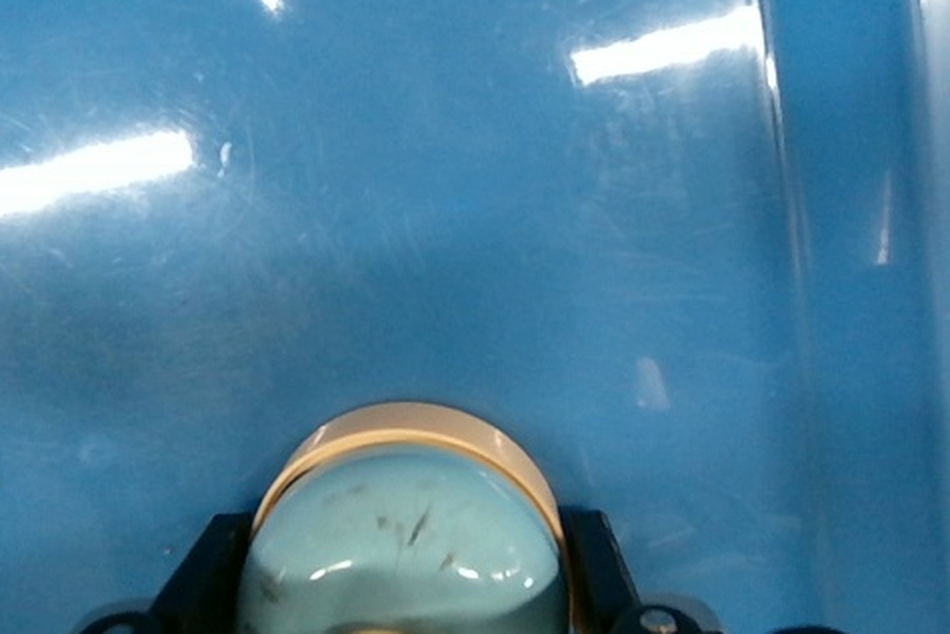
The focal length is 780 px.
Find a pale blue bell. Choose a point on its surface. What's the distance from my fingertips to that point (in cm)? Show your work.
Where the fingertips would meet: pixel (407, 542), depth: about 16.4 cm
Pale blue bell: pixel (405, 581), depth: about 12.0 cm
Forward = object depth - fingertip depth = 12.0 - 16.4 = -4.4 cm
Right of the fingertips: about 0.2 cm
Down from the fingertips: about -1.0 cm
Straight-line distance = sqrt(forward^2 + right^2 + down^2) = sqrt((-4.4)^2 + 0.2^2 + (-1.0)^2) = 4.5 cm
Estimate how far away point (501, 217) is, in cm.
14.9
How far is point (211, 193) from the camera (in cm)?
15.1
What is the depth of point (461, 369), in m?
0.152
